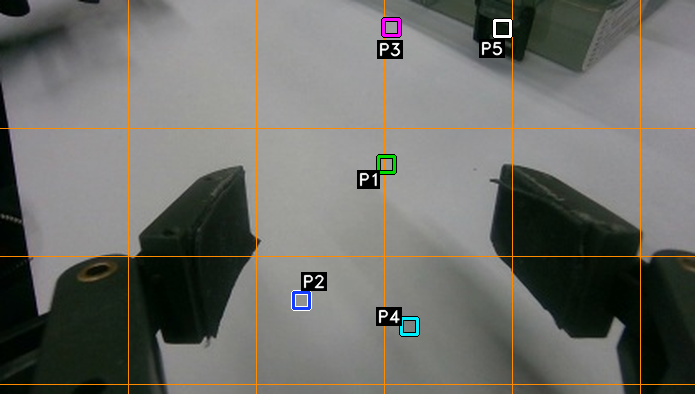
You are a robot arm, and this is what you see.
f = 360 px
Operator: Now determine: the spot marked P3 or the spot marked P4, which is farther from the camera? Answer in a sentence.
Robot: Looking at the spot marked P3 and the spot marked P4, the one further back is the spot marked P3.
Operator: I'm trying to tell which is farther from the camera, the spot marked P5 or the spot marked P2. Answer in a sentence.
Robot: Comparing how far the spot marked P5 and the spot marked P2 are from the camera, the farther is the spot marked P5.
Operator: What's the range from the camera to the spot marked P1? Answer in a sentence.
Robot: The camera is separated from the spot marked P1 by 16.0cm.
